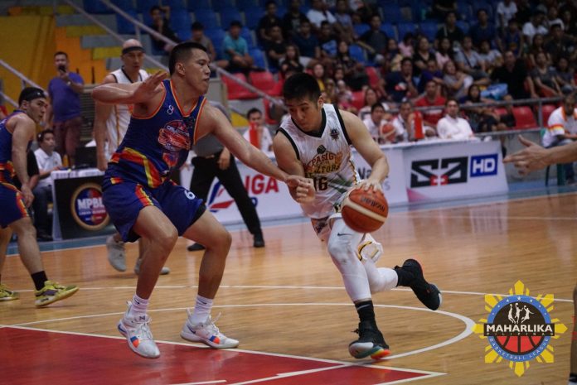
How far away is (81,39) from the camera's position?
702 inches

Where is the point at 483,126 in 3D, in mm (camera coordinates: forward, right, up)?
(18703, 3901, 1325)

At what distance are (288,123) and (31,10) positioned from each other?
14.0 meters

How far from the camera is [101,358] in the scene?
5.54 m

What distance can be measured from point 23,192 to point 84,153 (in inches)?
231

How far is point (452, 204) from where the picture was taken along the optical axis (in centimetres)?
1532

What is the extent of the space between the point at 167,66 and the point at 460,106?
5.80 m

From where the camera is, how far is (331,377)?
4652 millimetres

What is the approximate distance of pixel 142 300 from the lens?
18.2ft

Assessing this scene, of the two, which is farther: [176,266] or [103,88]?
[176,266]

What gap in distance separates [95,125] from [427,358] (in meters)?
4.66

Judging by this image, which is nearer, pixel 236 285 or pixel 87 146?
pixel 236 285

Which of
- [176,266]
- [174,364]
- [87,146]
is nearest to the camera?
[174,364]

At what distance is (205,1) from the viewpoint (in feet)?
66.7

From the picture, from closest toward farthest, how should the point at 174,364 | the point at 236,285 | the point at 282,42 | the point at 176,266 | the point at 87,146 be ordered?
the point at 174,364, the point at 236,285, the point at 176,266, the point at 87,146, the point at 282,42

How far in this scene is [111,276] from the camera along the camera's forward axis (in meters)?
9.59

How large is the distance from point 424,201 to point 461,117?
2.47 meters

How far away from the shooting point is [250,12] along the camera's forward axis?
20484mm

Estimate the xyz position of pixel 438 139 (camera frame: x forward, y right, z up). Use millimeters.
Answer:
(16469, 2633, 933)

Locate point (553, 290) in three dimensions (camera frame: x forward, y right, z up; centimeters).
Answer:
(679, 192, -71)

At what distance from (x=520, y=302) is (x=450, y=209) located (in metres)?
9.05

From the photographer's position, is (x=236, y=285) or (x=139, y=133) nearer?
(x=139, y=133)

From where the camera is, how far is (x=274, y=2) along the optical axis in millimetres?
20375
